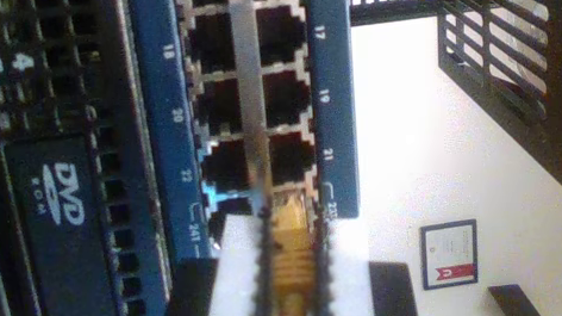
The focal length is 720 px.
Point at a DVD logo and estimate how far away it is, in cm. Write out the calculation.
Position in the image: (62, 199)
Edge pixels: (56, 163), (68, 221)
Span in the image = sqrt((68 - 56)**2 + (221 - 163)**2) = 59 px
Actual span ~ 1.2 cm
Depth = focal length * actual span / span in the image = 720 * 1.2 / 59 = 14.6 cm
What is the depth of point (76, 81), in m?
0.136
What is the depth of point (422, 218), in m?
3.981
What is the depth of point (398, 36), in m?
3.306
